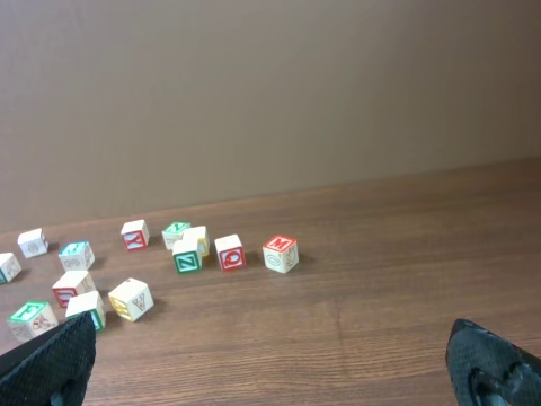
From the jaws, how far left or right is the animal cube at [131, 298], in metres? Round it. 0.15 m to the left
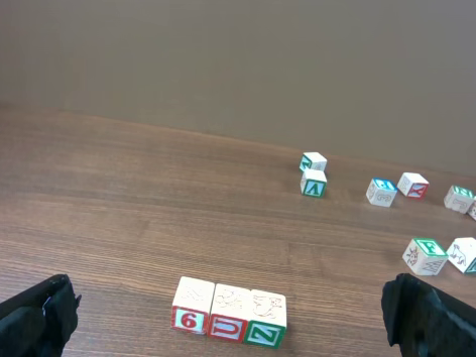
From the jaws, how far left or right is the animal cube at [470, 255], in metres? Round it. 0.27 m to the right
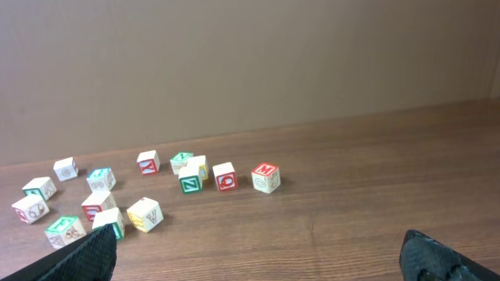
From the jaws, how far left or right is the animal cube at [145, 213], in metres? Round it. 0.15 m to the left
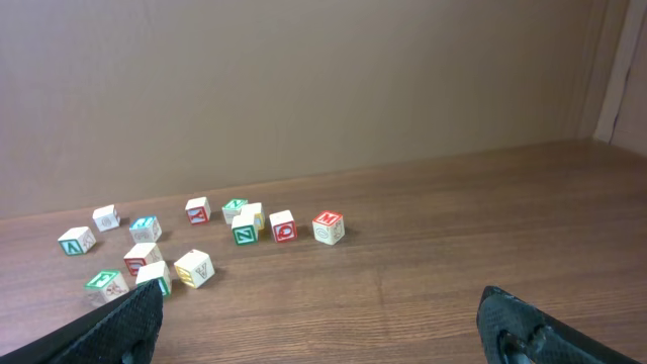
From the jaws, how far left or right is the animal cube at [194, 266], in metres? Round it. 0.15 m to the left
